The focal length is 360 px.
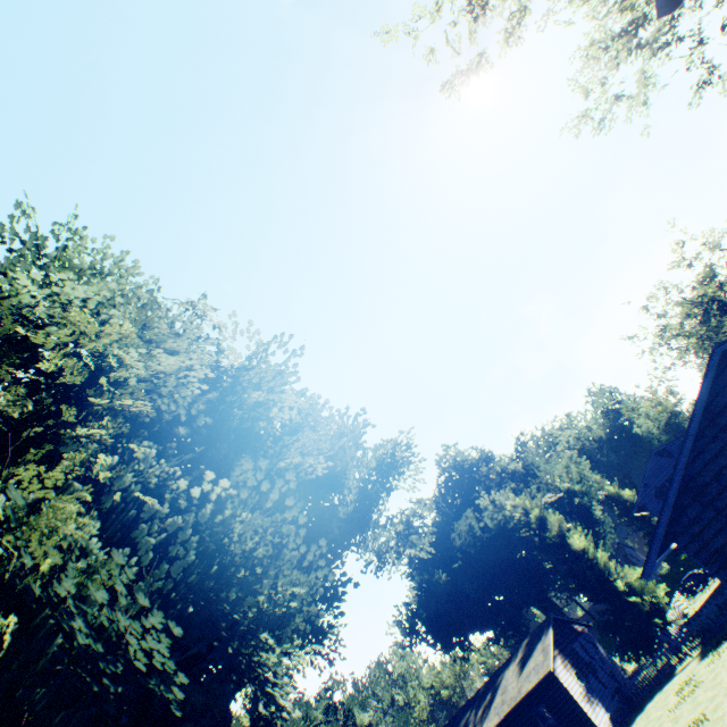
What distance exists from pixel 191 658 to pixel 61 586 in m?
10.7

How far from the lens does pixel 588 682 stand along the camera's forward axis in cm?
2538

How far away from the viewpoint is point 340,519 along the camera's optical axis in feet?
87.0

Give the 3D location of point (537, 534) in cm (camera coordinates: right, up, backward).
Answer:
(1674, -1642, -3491)

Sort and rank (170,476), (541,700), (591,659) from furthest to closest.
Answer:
(591,659) → (541,700) → (170,476)

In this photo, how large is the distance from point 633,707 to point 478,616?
554 inches

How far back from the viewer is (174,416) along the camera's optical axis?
72.1 feet

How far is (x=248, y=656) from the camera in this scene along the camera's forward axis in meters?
15.1

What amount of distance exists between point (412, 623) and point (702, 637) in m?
26.0

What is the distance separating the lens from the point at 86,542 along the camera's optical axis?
10188 mm

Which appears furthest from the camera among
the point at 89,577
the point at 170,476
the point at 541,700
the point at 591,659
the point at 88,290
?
the point at 591,659

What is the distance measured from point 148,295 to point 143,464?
29.8ft

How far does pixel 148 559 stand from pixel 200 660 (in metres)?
8.12

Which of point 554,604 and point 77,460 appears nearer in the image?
point 77,460

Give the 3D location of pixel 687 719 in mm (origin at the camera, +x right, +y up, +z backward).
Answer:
(14902, -16364, -16703)

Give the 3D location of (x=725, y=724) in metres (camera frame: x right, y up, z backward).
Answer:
(13.62, -13.58, -13.69)

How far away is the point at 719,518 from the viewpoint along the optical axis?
31.9 feet

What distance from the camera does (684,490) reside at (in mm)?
10336

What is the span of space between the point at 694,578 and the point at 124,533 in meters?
56.2

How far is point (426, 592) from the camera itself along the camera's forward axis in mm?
41562

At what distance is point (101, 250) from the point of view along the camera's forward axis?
21.5 m

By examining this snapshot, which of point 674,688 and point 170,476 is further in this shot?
point 674,688

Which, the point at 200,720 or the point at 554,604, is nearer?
the point at 200,720
